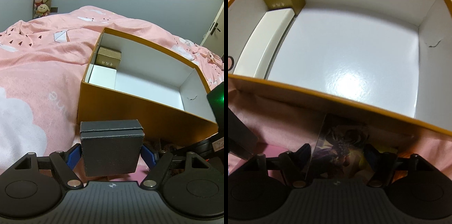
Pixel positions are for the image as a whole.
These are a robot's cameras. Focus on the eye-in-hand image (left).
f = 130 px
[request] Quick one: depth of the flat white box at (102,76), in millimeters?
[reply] 294 millimeters.
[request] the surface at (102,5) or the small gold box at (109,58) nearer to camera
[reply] The small gold box at (109,58) is nearer the lens.
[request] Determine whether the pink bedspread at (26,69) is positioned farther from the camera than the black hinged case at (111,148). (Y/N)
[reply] Y.
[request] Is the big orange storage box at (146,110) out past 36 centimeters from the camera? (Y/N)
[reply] N.
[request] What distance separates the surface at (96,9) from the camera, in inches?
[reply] 32.2 inches, roughly.
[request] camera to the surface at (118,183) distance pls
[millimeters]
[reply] Around 60 millimeters.
